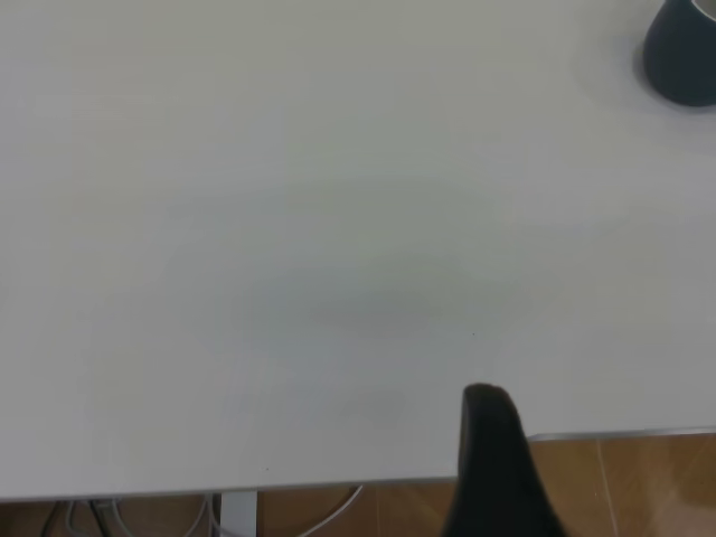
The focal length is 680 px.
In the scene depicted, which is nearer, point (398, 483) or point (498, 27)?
point (398, 483)

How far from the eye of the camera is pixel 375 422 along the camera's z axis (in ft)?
1.44

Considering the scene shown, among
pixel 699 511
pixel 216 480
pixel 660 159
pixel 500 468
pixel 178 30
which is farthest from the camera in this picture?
pixel 699 511

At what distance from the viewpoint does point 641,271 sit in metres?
0.49

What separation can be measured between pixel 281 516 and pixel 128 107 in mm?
812

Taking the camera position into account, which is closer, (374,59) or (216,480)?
(216,480)

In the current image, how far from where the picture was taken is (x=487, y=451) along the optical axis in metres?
0.10

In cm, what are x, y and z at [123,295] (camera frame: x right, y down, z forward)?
(-16.4, 1.3, 46.9)

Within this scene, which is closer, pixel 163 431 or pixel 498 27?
pixel 163 431

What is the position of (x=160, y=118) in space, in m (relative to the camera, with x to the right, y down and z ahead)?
(-0.157, -0.122, 0.530)

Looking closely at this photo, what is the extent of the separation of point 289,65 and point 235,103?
0.06 m

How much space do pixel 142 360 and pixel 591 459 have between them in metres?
0.96

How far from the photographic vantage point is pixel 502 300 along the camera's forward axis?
47.6 centimetres

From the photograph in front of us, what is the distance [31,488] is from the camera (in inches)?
16.41

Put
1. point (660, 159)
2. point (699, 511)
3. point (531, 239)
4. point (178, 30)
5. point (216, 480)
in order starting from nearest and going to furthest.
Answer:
point (216, 480) → point (531, 239) → point (660, 159) → point (178, 30) → point (699, 511)

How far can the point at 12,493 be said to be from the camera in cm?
41.5

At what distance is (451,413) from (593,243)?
16.6 centimetres

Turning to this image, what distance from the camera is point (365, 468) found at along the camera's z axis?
16.81 inches

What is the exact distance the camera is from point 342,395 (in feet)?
1.46

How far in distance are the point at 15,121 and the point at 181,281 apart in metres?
0.19

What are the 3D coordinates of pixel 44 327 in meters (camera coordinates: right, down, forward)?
(-0.213, 0.034, 0.458)

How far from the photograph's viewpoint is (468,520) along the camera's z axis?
0.09 metres

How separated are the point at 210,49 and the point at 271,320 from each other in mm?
242
